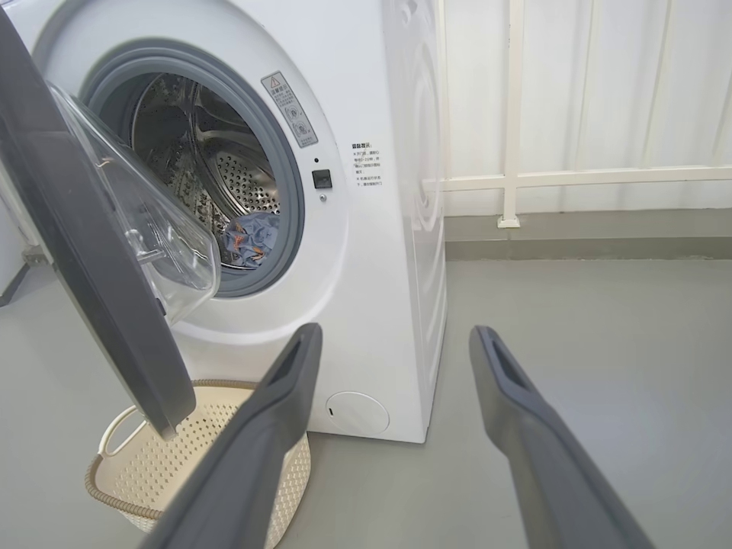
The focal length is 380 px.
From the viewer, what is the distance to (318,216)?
0.47 meters

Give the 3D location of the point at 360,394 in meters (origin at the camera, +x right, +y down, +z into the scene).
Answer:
(-0.007, 0.182, 0.567)

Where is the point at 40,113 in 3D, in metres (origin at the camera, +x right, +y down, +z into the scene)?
(-0.177, -0.087, 0.203)

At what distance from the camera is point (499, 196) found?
1174 millimetres

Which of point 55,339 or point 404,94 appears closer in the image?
point 404,94

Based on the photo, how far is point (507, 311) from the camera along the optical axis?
0.89 m

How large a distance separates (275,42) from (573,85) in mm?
957

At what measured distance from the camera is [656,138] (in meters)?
1.00

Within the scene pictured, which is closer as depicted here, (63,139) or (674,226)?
(63,139)

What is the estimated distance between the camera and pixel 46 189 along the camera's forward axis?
0.650ft

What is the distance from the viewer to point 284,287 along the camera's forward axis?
535 millimetres

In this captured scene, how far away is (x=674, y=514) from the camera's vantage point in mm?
454

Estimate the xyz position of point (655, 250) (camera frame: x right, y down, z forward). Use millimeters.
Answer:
(813, -67, 994)

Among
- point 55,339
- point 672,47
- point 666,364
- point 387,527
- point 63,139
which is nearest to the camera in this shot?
point 63,139

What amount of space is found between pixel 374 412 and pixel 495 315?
446 millimetres

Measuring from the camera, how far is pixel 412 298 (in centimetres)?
48.1

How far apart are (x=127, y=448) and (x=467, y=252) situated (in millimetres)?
923

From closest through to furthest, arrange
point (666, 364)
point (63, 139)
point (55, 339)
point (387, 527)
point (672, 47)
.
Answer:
point (63, 139)
point (387, 527)
point (666, 364)
point (672, 47)
point (55, 339)

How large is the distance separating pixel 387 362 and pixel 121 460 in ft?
1.38

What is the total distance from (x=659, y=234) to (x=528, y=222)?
35.1 cm

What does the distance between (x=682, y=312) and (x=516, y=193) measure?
58.0 cm

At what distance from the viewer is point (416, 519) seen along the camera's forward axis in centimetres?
51.2
